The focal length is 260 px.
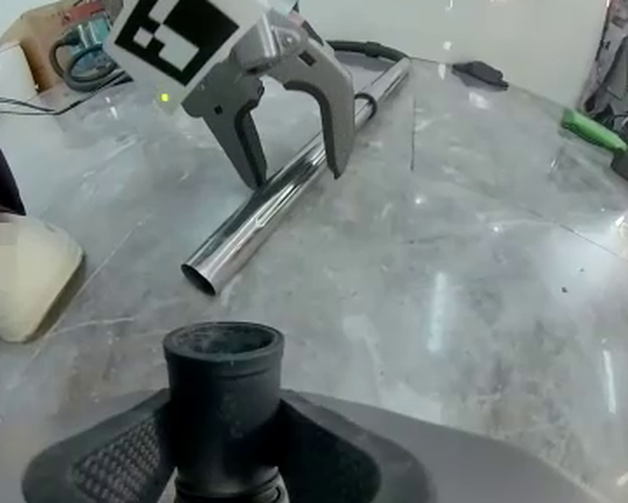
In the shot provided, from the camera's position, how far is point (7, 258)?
111 mm

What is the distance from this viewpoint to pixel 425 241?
0.784 feet

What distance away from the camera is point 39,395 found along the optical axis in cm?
10.3

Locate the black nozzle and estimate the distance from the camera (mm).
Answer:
[225, 404], 76 mm

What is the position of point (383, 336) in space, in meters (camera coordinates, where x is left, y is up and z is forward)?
(-0.047, -0.055, 0.176)

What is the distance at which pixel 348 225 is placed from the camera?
9.54 inches

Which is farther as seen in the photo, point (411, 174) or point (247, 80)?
point (411, 174)

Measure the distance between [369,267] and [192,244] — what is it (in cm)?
14.9

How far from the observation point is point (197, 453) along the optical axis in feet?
0.242

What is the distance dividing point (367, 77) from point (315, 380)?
2.278 feet

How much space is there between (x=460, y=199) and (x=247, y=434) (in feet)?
0.982

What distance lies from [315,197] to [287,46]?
144mm

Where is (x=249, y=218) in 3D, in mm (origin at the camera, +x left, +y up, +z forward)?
(49, 26, 199)

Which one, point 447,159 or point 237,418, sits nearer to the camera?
point 237,418

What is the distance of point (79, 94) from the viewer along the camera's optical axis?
680mm

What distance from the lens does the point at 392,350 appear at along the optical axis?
170 mm

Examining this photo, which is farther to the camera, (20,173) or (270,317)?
(20,173)

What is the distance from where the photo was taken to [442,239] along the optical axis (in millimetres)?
242
